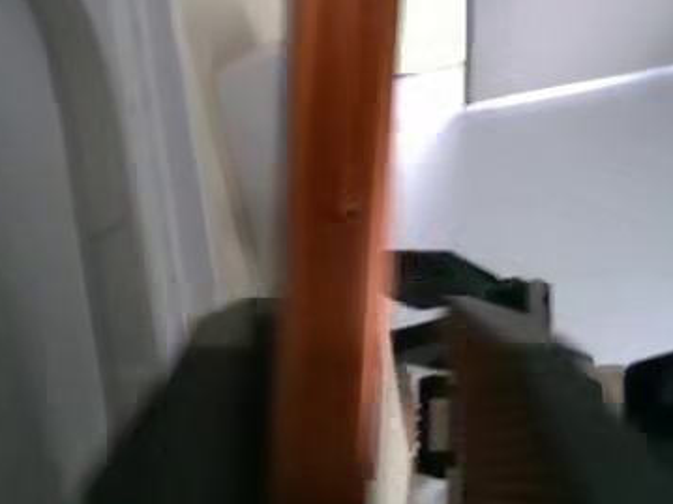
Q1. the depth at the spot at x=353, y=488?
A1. 2.6 inches

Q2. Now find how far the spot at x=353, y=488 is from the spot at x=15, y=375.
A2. 2.7 inches

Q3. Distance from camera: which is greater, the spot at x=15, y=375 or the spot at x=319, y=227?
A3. the spot at x=15, y=375

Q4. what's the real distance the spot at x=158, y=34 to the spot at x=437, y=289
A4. 4.7 inches

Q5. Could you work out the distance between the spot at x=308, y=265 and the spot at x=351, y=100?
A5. 0.6 inches

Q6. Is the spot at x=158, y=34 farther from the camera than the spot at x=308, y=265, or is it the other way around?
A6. the spot at x=158, y=34

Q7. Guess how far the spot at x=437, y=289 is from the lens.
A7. 9.7 inches

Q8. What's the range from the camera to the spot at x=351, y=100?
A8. 2.5 inches

